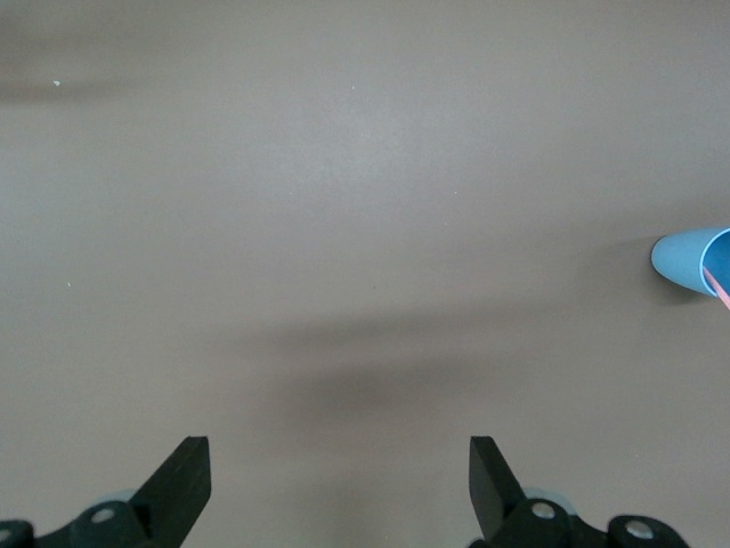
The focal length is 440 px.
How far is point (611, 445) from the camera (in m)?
0.60
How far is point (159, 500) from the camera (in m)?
0.12
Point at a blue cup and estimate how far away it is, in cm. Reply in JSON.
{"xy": [682, 256], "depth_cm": 49.4}
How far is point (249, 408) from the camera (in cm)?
59.7
